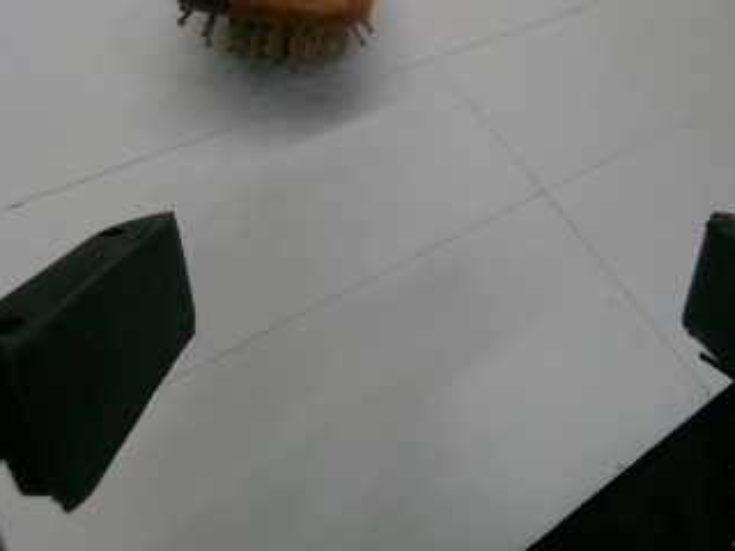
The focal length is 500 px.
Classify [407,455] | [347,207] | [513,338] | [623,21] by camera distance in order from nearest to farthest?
1. [407,455]
2. [513,338]
3. [347,207]
4. [623,21]

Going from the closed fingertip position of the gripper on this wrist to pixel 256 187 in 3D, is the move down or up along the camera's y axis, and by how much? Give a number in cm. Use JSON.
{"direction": "up", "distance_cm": 3.2}

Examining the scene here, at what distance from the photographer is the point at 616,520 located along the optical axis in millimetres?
164

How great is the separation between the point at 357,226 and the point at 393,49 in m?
0.108

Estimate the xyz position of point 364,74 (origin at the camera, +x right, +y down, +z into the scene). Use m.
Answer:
(-0.001, -0.099, 0.246)

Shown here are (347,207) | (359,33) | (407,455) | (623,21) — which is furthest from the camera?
(623,21)

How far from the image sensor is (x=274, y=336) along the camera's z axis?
18.5 cm

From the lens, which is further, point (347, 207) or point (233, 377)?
point (347, 207)

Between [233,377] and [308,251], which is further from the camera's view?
[308,251]

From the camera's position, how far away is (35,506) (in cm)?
15.6

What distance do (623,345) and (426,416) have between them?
8.7 cm

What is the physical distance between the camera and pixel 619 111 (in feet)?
0.812

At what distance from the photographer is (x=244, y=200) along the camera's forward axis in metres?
0.210

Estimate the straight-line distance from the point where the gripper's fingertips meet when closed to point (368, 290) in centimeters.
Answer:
9.0

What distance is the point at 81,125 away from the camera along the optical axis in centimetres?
22.0

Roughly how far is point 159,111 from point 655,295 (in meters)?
0.230

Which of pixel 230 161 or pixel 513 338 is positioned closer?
pixel 513 338

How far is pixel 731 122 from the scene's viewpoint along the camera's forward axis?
0.820 feet

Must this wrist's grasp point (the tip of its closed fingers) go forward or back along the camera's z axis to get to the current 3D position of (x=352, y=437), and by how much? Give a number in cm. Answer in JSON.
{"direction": "forward", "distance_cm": 6.4}

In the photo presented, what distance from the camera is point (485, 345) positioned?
0.619 ft

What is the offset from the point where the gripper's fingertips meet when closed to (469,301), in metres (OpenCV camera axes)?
(0.028, 0.015, 0.089)

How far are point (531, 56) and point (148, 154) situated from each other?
19.7 centimetres

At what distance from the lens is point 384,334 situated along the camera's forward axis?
0.617 ft

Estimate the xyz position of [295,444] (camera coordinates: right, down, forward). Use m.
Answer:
(-0.024, 0.057, 0.169)

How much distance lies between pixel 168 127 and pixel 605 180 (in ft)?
0.655

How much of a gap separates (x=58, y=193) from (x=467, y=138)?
17.3 cm

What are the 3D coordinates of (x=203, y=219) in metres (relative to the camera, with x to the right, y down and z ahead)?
(-0.065, -0.022, 0.204)
